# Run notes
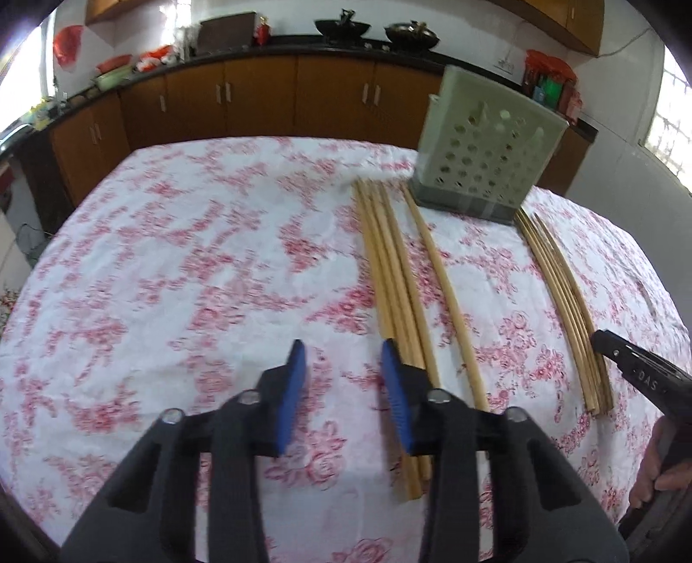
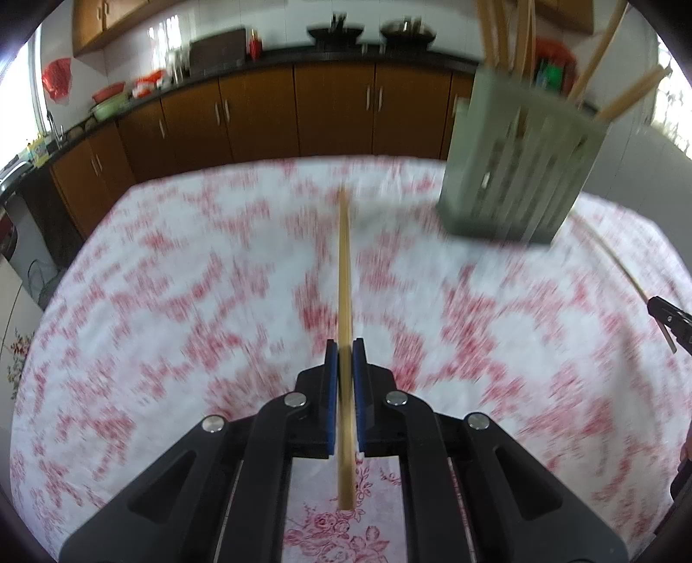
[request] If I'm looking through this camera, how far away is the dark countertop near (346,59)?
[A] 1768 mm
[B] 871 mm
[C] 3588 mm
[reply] B
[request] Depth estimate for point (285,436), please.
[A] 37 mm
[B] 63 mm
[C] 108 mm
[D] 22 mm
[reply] B
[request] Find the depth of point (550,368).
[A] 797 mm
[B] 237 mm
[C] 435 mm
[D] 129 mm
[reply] D
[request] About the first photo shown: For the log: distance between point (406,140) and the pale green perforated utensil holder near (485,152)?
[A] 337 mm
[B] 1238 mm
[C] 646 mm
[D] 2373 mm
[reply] B
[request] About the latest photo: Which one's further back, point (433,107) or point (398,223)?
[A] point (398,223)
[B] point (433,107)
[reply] B
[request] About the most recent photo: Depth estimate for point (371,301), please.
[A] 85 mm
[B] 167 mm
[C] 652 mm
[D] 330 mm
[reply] B
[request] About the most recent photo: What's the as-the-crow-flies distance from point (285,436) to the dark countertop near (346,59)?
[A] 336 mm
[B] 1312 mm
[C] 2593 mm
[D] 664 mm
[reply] B
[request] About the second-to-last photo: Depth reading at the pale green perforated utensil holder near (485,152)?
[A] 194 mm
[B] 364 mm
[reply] A
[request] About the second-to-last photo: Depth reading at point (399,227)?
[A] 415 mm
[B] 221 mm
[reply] B
